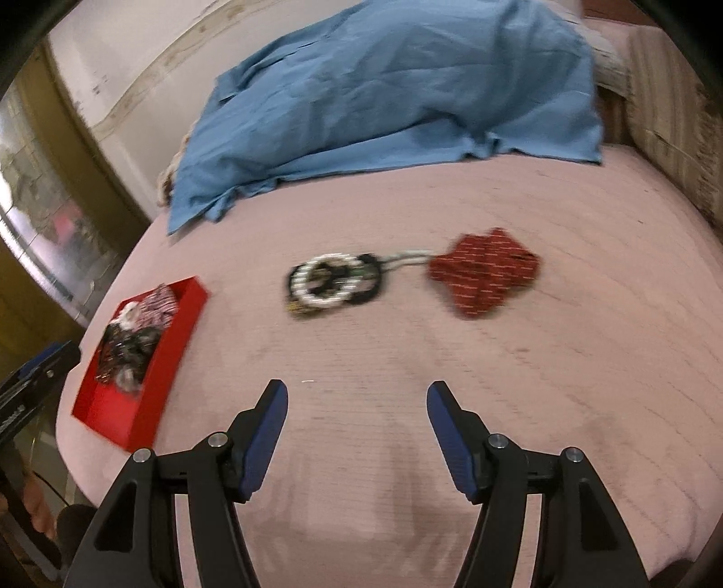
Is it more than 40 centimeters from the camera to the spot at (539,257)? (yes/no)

no

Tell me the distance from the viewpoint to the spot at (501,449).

From where the picture was taken, the spot at (501,449) is about 6.8 centimeters away.

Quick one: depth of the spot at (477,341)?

The distance between the lens and the spot at (477,341) is 19.8 centimeters.

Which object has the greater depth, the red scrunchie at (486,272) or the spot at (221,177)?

Measured from the camera, the farther of the red scrunchie at (486,272) and the spot at (221,177) is the spot at (221,177).

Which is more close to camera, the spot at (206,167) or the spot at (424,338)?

In the depth comparison of the spot at (206,167) and the spot at (424,338), the closer one is the spot at (424,338).

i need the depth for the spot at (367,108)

The z-distance from the camera to the spot at (367,108) is 38.5 centimeters.

